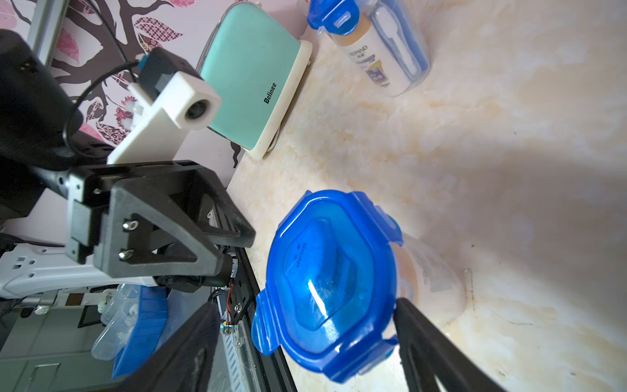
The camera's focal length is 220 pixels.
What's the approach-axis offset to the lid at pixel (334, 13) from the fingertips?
Around 18.9 cm.
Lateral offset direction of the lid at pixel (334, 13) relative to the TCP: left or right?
Right.
